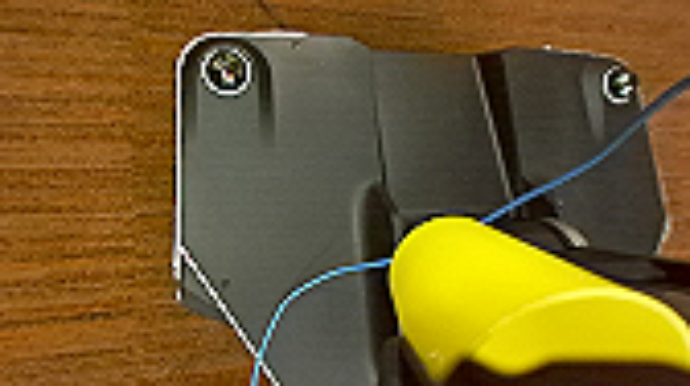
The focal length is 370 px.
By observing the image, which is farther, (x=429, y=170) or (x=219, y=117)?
(x=429, y=170)

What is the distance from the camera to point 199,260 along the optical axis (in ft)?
1.229

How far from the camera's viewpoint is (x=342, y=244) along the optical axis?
1.345ft

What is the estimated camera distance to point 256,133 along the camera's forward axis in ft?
1.375

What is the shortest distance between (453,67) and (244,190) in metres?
0.355

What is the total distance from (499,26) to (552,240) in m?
0.503

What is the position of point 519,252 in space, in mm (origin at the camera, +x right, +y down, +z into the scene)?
(72, 25, 155)

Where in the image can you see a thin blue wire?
(305, 285)

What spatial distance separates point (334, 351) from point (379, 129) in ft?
0.908

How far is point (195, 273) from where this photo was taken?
0.378 m

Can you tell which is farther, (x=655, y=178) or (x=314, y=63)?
(x=655, y=178)

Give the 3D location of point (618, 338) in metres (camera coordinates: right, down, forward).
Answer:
(0.086, 0.046, 0.117)

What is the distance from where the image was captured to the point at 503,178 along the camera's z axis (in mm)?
513

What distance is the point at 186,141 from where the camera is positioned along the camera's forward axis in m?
0.400

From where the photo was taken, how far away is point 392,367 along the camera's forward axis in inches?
4.56

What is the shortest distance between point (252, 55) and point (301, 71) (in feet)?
0.195

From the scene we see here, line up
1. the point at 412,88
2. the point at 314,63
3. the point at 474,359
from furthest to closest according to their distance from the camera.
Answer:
the point at 412,88 > the point at 314,63 > the point at 474,359

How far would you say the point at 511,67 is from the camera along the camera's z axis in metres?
0.519
